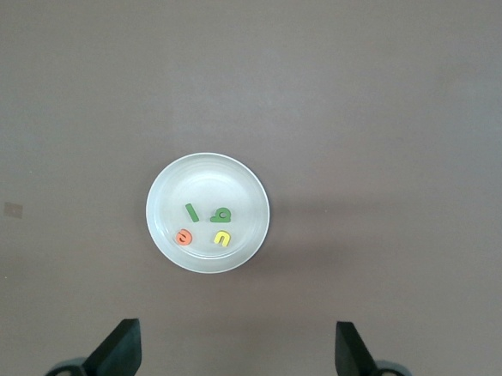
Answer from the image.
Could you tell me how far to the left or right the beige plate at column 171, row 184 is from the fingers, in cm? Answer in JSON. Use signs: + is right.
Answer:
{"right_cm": -13.5}
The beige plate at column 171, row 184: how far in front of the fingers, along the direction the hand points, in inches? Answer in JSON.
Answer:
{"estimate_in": 15.3}
